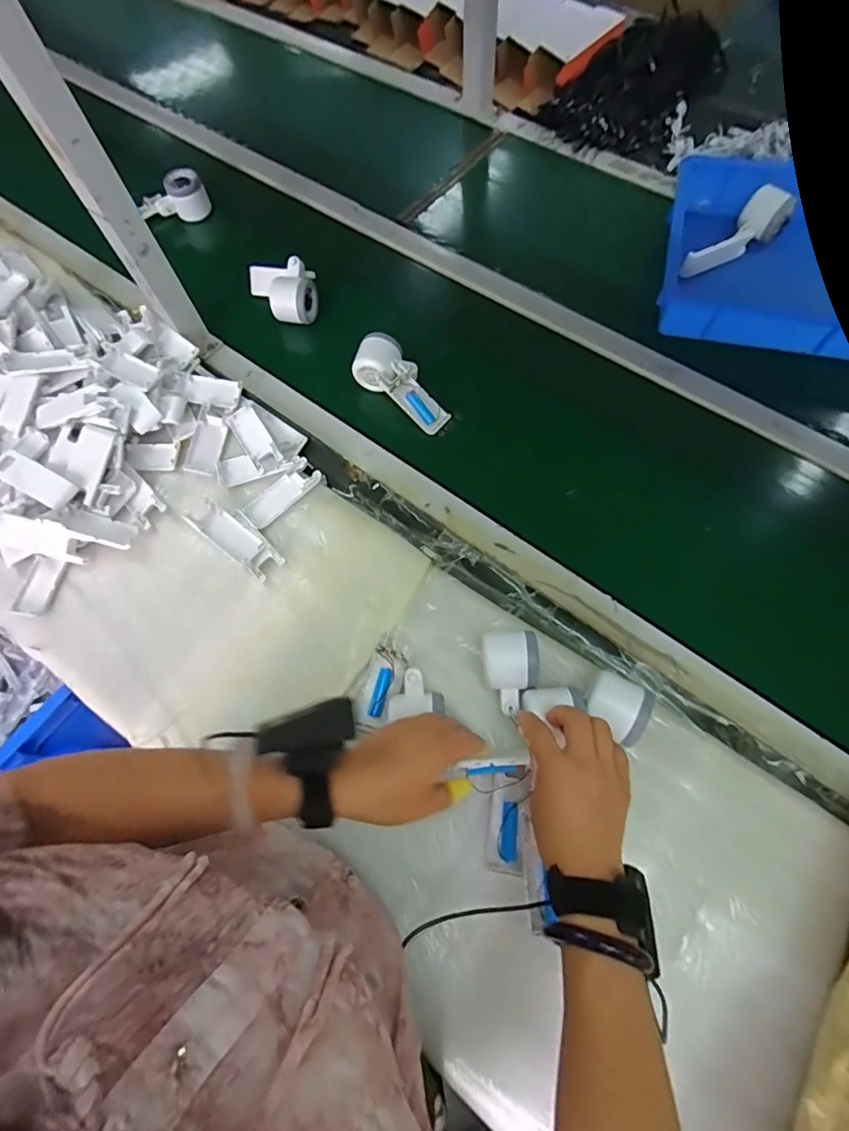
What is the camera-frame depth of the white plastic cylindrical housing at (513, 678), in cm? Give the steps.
Edges: (510, 630), (510, 716)
True span across the line of sight ~ 8.9 cm
Span in the image = 716 - 630 = 86 px
Focal length ~ 500 px
Distance from the camera = focal length * true span / span in the image = 500 * 8.9 / 86 = 51.7 cm
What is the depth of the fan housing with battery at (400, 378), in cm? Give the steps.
Edges: (359, 344), (443, 428)
True span across the line of sight ~ 16.0 cm
Span in the image = sqrt((443 - 359)**2 + (428 - 344)**2) = 119 px
Distance from the camera = focal length * true span / span in the image = 500 * 16.0 / 119 = 67.2 cm
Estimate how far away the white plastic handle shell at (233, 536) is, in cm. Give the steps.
Edges: (182, 514), (265, 576)
True span across the line of sight ~ 12.5 cm
Span in the image = sqrt((265 - 182)**2 + (576 - 514)**2) = 104 px
Distance from the camera = focal length * true span / span in the image = 500 * 12.5 / 104 = 60.1 cm
